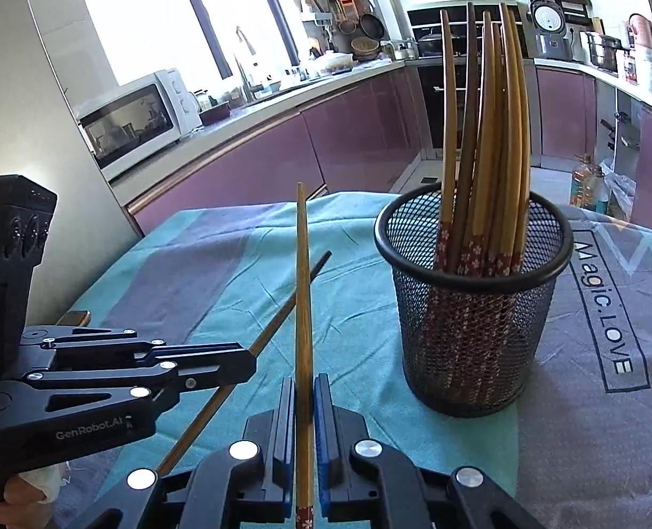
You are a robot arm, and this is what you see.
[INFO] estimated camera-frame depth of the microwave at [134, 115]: 75.3 centimeters
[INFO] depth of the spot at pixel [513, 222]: 13.5 centimeters
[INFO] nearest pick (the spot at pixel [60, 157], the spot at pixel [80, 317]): the spot at pixel [80, 317]
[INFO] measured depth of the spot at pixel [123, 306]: 34.2 centimeters
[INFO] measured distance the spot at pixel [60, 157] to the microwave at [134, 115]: 44.4 centimeters
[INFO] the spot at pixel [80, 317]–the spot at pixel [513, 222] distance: 46.3 centimeters
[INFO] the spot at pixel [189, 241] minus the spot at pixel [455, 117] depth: 25.7 centimeters
